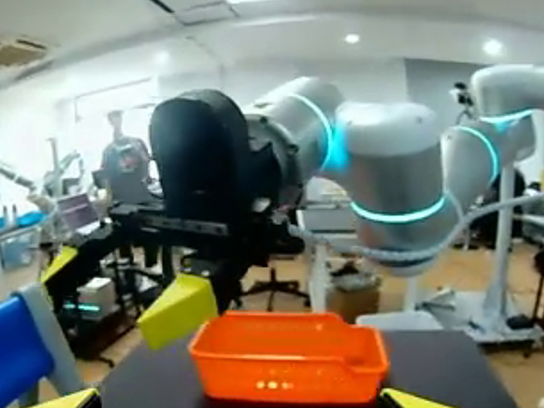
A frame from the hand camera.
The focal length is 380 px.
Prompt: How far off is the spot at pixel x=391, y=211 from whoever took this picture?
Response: Roughly 0.36 m.

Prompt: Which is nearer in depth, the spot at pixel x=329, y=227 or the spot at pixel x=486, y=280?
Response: That's the spot at pixel x=329, y=227.

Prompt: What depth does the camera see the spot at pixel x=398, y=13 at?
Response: It's about 3.38 m away.

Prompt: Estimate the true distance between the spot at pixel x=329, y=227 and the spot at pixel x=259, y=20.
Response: Estimated: 2.64 m.

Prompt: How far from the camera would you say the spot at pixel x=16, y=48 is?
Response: Its depth is about 3.05 m.

